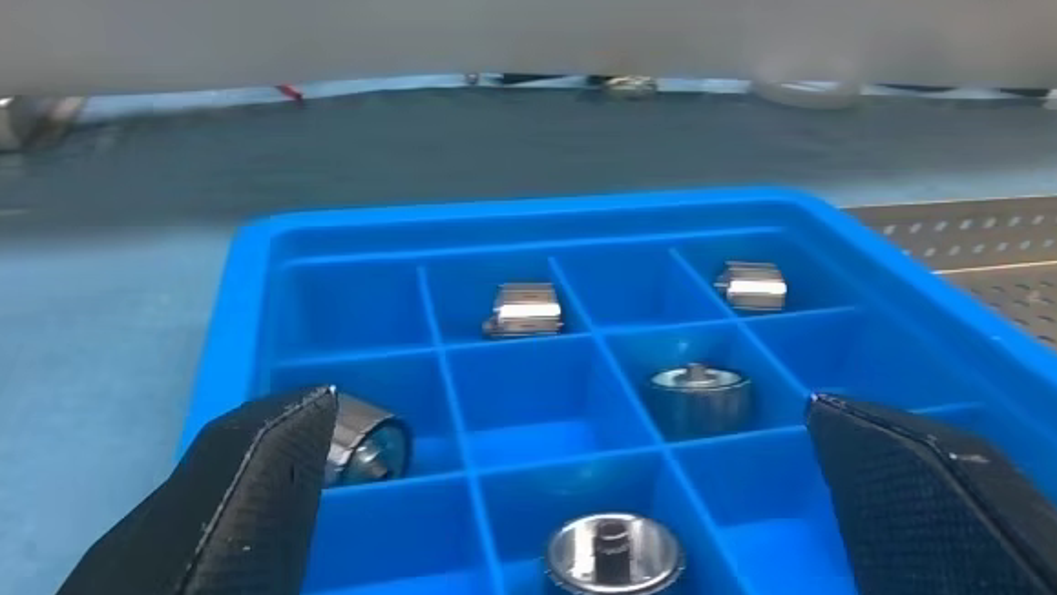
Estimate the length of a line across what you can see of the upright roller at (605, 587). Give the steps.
Actual size ≈ 3.1 cm
Opposite edges: (548, 593), (684, 579)
Apparent size = √((684 - 548)² + (593 - 579)²) = 137 px
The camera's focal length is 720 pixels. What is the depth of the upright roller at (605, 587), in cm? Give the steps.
Distance from the camera = focal length × actual size / apparent size = 720 × 3.1 / 137 = 16.3 cm
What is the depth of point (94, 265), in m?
0.342
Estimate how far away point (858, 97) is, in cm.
61.3
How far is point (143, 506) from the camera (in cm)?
6.9
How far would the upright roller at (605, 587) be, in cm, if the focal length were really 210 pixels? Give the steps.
Distance from the camera = focal length × actual size / apparent size = 210 × 3.1 / 137 = 4.8 cm
